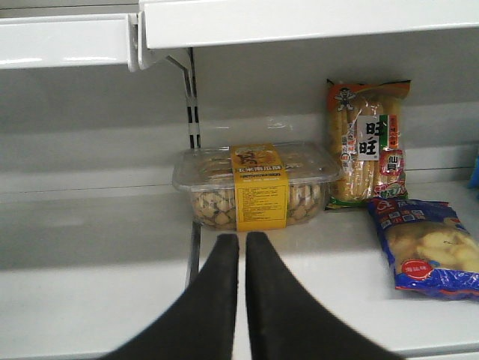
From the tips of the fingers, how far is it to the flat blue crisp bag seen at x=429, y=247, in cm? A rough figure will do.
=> About 38cm from the flat blue crisp bag seen at x=429, y=247.
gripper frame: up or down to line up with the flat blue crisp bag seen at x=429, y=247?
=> In the gripper's frame, pointing straight at the flat blue crisp bag seen at x=429, y=247 requires the gripper to move down.
